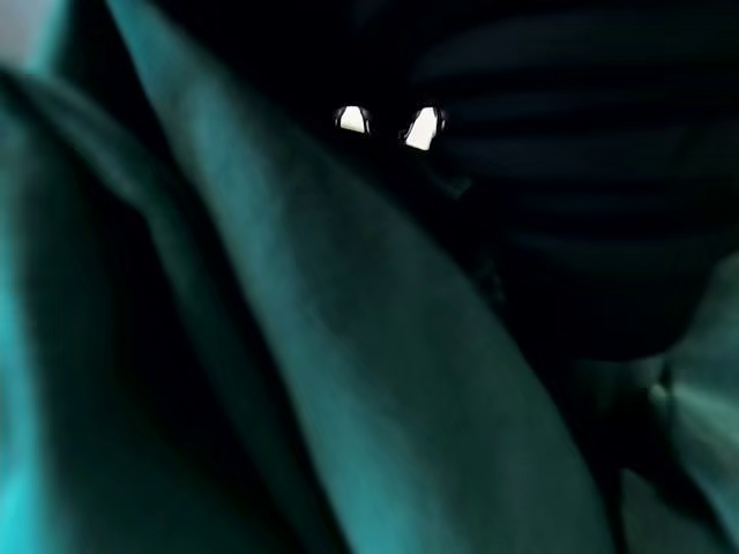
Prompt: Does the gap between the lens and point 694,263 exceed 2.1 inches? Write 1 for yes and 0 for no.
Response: 1

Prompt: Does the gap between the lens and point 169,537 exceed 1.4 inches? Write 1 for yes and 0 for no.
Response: 1

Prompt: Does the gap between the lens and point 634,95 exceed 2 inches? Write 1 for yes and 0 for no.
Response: 1

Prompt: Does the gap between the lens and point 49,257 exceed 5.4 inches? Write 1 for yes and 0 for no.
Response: 0

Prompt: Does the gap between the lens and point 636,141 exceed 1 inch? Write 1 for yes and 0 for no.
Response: 1

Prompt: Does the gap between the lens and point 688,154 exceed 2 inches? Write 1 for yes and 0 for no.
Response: 1

